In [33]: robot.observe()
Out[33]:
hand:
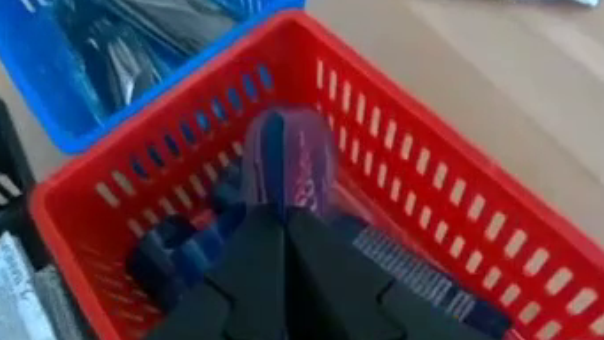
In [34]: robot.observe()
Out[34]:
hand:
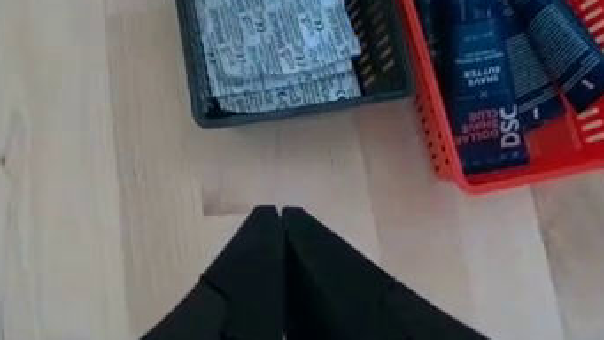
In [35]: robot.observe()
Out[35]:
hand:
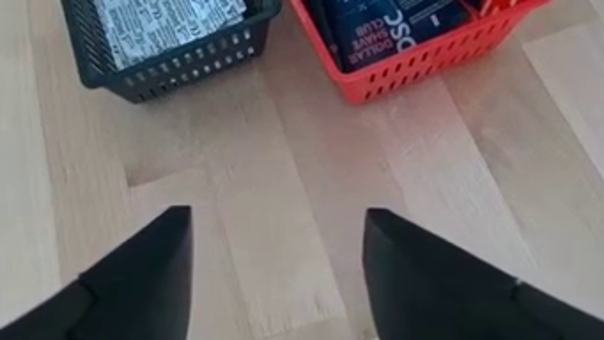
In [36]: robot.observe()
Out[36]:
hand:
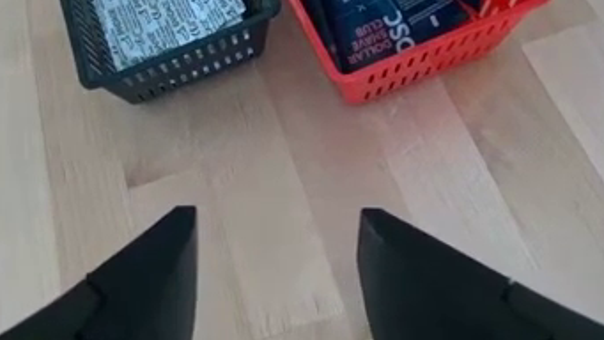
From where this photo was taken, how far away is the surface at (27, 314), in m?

0.296

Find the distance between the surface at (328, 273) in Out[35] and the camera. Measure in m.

0.294

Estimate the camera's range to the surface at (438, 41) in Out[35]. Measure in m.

0.285

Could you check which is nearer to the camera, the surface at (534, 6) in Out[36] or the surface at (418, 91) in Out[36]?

surface at (534, 6) in Out[36]

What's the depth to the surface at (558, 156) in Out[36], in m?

0.309

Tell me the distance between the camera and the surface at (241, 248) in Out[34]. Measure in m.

0.086

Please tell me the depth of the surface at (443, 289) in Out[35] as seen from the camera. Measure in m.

0.079

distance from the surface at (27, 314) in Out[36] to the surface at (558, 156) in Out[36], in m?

0.290

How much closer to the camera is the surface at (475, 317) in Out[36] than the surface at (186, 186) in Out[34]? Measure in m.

0.250

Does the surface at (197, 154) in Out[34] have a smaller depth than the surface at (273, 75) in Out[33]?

nope

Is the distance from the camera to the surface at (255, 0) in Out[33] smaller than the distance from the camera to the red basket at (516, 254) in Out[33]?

nope

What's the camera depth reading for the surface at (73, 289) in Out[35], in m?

0.070

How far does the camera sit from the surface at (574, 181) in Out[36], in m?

0.303

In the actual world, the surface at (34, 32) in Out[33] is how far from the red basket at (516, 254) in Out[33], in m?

0.243

